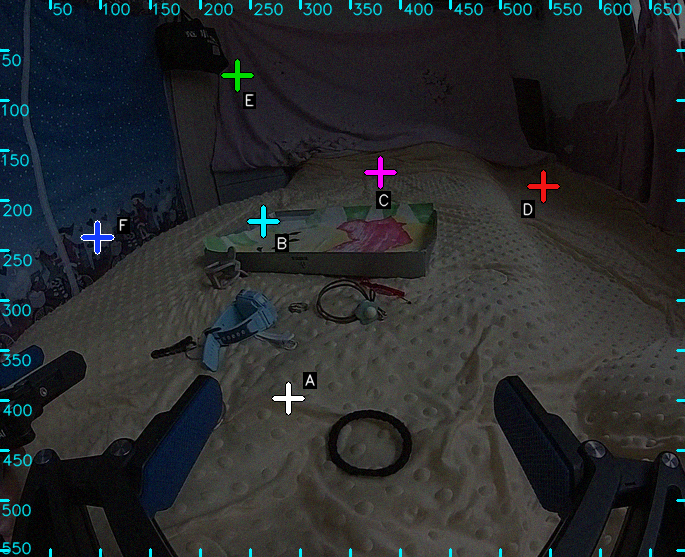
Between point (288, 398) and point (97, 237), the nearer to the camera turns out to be point (288, 398).
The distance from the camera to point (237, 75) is 156.6 centimetres.
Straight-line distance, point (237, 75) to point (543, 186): 171.8 centimetres.
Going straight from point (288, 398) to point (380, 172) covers 111.3 centimetres.
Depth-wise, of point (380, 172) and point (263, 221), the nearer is point (263, 221).
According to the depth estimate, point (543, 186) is 104.2 centimetres from the camera.
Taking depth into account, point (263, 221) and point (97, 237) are 71.4 centimetres apart.
